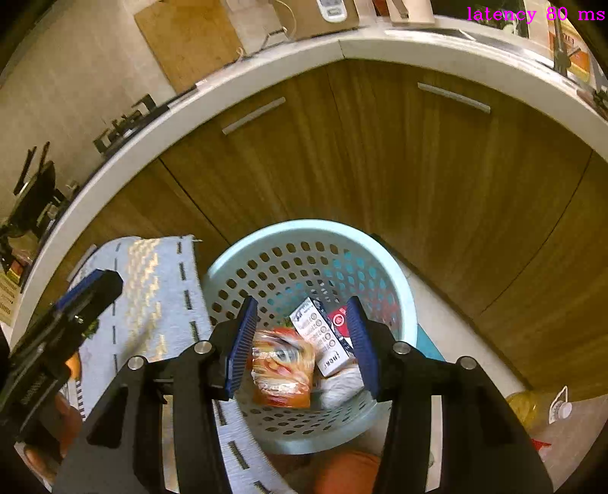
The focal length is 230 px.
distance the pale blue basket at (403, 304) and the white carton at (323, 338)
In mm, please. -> Approx. 191 millimetres
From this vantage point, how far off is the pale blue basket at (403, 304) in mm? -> Approx. 198 millimetres
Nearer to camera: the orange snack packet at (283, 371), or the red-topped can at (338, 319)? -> The orange snack packet
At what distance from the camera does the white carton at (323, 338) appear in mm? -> Approx. 354 millimetres
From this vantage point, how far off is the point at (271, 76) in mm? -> Approx. 354 millimetres
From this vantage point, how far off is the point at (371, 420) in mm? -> Approx. 149 millimetres
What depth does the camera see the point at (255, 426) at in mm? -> Approx. 189 millimetres
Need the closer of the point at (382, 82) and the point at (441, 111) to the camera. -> The point at (441, 111)
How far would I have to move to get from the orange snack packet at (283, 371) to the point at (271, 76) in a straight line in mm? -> Approx. 504 millimetres
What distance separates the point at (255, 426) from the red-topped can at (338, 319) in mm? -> Approx. 225 millimetres
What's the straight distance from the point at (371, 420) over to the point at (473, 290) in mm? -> Approx. 581 millimetres
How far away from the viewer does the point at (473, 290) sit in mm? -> Approx. 535 millimetres
